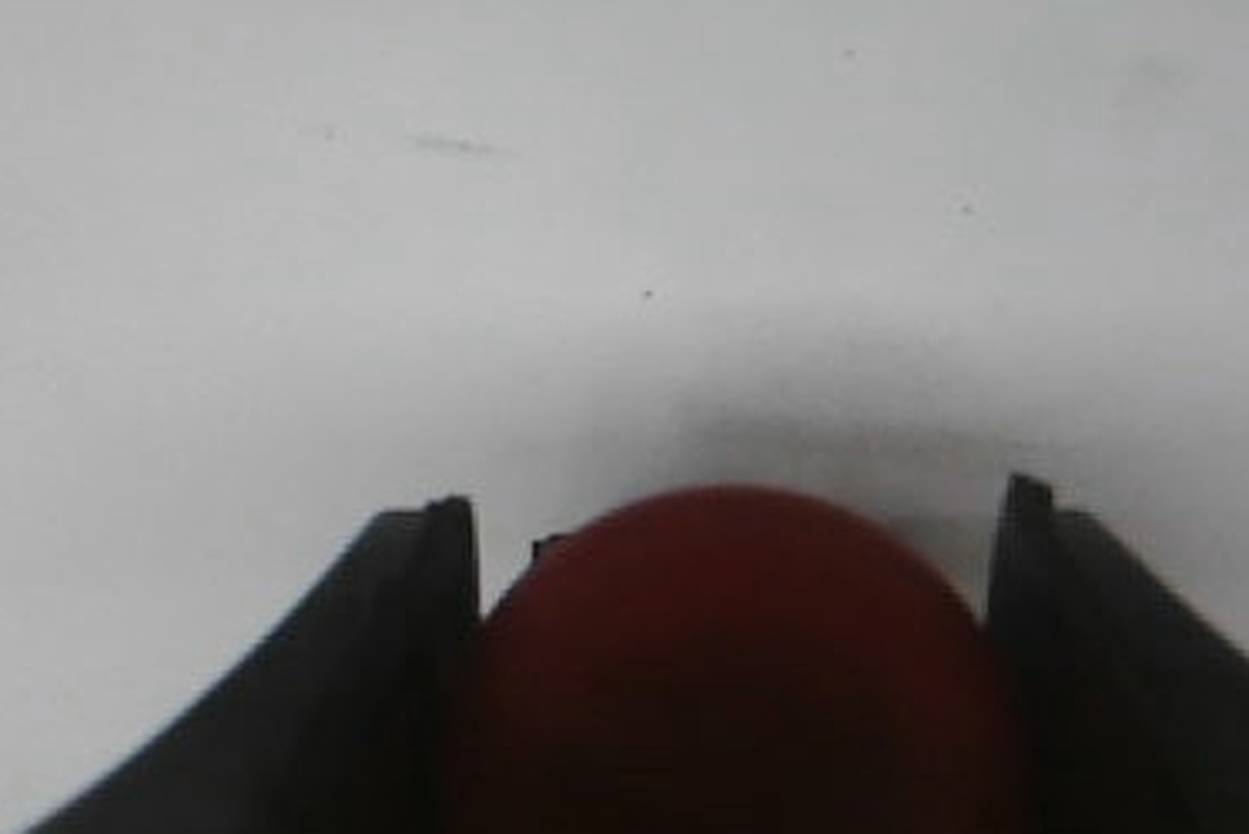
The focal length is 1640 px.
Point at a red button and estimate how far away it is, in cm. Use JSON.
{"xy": [738, 778], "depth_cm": 9.8}
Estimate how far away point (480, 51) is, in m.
0.20
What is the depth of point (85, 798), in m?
0.08
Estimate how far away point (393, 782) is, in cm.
10.0
